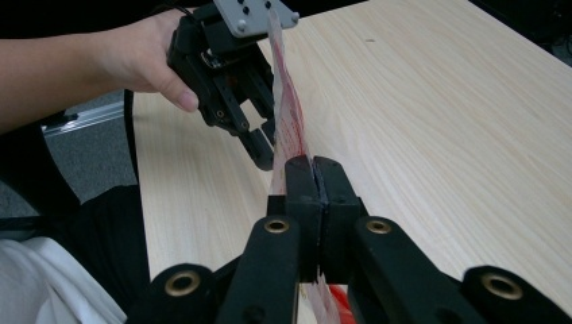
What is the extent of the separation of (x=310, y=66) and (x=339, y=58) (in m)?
0.046

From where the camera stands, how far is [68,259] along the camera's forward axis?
1.130 feet

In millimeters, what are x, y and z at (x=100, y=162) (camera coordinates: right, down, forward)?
(-714, -1, 1126)

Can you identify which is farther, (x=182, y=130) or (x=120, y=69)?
(x=182, y=130)

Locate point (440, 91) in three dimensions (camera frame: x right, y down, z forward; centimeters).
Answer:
(21.1, -9.7, 39.4)

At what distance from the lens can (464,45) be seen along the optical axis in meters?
0.444

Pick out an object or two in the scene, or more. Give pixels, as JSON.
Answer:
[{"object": "film", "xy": [286, 115]}]

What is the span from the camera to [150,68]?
0.235 m

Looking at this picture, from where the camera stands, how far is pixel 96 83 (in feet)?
0.925

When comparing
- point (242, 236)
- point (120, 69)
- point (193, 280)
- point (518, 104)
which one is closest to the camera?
point (193, 280)

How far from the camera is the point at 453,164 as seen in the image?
1.084ft

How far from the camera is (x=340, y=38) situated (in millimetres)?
470

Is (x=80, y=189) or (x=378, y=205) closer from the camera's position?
(x=378, y=205)

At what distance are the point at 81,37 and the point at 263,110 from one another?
0.181 metres

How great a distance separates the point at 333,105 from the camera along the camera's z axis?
0.390m

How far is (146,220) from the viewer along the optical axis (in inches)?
12.43

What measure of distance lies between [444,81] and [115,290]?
0.507 m

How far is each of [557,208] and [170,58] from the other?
0.393 metres
